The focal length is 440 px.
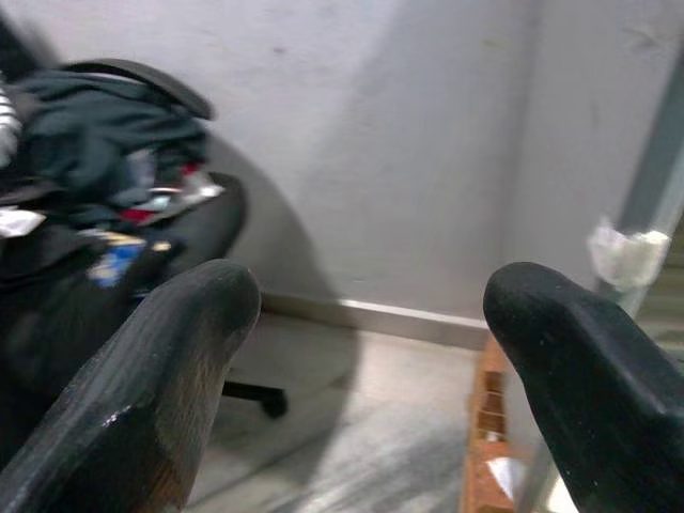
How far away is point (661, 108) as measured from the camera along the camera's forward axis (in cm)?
21.9

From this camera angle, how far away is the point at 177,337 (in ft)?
0.216

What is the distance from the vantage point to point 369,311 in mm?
1032

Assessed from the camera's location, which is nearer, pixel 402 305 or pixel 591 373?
pixel 591 373

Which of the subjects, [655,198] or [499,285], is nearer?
[499,285]

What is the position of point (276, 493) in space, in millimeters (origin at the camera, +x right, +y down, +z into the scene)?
(-124, 447, 824)

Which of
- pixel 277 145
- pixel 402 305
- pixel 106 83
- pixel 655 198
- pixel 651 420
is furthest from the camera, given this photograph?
pixel 402 305

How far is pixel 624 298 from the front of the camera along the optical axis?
11.52 inches

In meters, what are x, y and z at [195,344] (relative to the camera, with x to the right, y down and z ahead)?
(-0.023, 0.014, 0.069)

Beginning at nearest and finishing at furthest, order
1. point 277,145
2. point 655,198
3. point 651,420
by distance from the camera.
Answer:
1. point 651,420
2. point 655,198
3. point 277,145

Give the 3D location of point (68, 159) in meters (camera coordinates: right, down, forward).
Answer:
(-0.384, -0.137, 0.613)

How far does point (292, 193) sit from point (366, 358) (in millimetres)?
416

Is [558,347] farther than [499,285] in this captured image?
No

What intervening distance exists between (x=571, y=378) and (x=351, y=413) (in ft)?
2.969

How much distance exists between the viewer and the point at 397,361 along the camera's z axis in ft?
3.292

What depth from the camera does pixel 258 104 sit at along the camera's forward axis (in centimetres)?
81.7

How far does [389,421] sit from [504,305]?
875 millimetres

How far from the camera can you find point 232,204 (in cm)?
76.3

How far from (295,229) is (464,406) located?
0.519m

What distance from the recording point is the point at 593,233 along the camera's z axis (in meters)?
0.299

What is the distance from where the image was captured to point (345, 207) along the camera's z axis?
88.8 cm

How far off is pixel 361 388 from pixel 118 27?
0.865m
